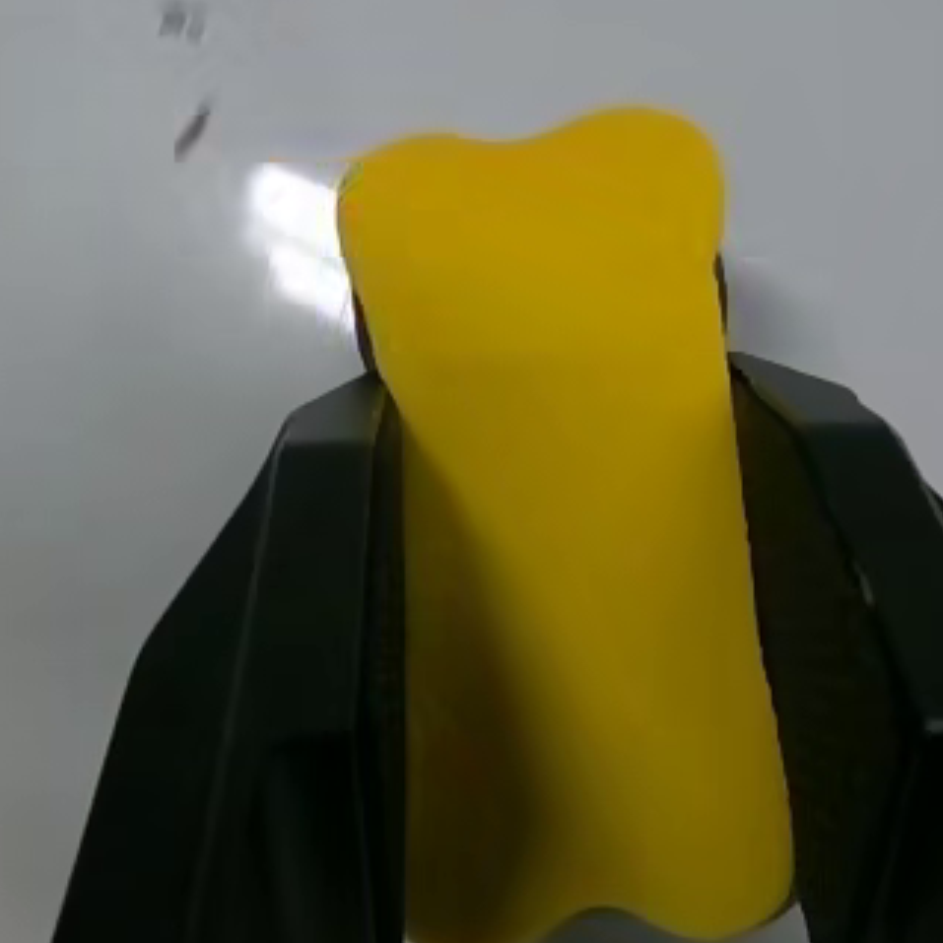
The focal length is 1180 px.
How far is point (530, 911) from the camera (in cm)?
8.4
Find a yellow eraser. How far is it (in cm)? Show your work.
Pixel: (592, 749)
Edge pixels: (526, 140), (602, 905)
Size in the image = sqrt((602 - 526)**2 + (905 - 140)**2) = 769 px
Physical size ~ 6.2 cm
Depth = focal length * physical size / size in the image = 1180 * 6.2 / 769 = 9.5 cm
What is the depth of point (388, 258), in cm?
10.0
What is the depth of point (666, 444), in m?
0.092
